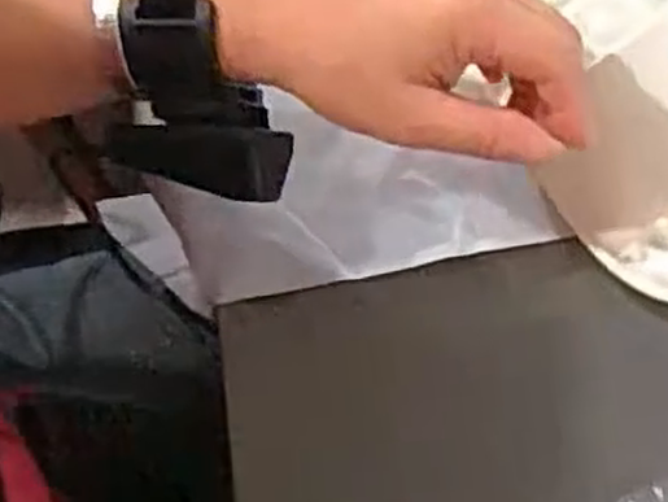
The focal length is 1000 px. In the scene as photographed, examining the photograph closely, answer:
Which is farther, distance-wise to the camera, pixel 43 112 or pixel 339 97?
pixel 43 112

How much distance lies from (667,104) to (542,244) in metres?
0.085

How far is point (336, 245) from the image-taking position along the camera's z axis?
44.6cm

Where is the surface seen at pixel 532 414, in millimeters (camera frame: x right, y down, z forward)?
(89, 73, 448)

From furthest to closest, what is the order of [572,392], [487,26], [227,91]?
[572,392]
[227,91]
[487,26]

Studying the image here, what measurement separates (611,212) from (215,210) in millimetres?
177

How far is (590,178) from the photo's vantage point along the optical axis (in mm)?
418

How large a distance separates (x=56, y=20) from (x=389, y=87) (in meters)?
0.132

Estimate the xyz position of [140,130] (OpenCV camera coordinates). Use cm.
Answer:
(-7.8, -4.9, 40.4)

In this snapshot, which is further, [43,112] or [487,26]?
[43,112]

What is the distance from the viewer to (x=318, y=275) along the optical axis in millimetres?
443

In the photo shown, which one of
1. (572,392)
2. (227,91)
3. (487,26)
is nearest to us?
(487,26)

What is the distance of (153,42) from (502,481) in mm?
246

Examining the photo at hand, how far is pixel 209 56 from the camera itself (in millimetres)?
368

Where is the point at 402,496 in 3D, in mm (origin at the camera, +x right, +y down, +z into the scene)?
(32, 114, 468)

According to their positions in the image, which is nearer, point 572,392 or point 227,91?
point 227,91

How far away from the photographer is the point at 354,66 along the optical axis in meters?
0.354

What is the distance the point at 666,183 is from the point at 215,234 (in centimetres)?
19.9

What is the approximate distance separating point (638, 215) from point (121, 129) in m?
0.220

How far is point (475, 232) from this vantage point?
1.474 ft

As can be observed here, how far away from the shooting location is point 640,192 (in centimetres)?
41.2

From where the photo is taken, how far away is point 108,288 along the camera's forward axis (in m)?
0.585

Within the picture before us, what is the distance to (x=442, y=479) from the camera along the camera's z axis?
18.12 inches
